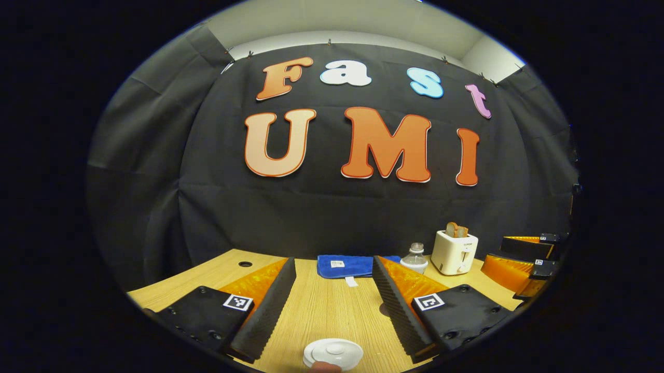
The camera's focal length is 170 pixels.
[INFO] the point at 467,221 depth from viewpoint (cm): 53.3
[INFO] the point at 341,253 z-depth (cm): 62.0
[INFO] the point at 208,181 depth value (cm): 56.2
[INFO] distance camera to the point at 207,129 (cm): 53.6
[INFO] the point at 421,151 camera depth (cm): 54.8
[INFO] closest to lens, the point at 274,233 or the point at 372,291: point at 372,291
